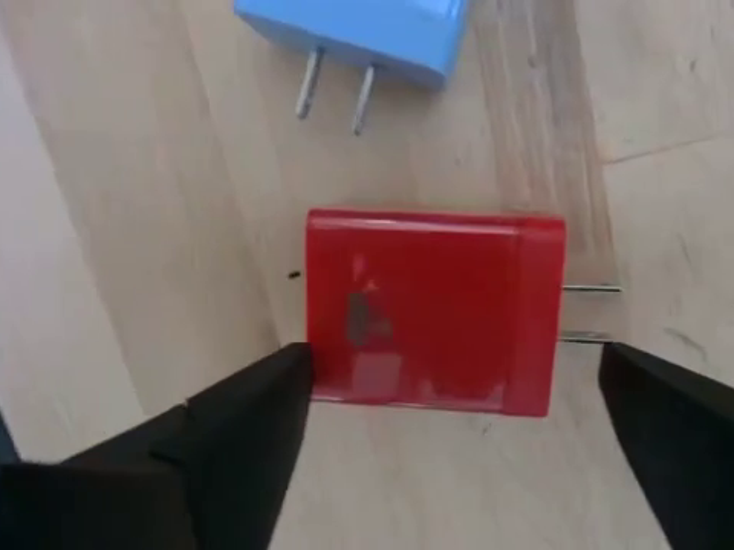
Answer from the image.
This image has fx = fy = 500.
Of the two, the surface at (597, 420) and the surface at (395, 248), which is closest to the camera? Going with the surface at (395, 248).
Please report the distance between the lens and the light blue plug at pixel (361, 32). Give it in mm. It's 92 millimeters away.
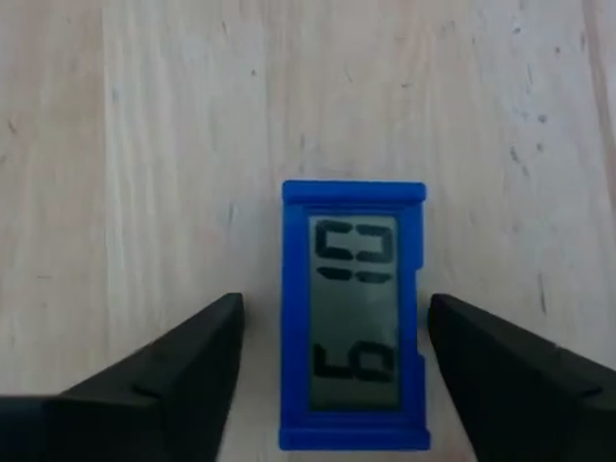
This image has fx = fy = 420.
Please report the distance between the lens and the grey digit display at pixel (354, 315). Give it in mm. It's 97 millimeters away.
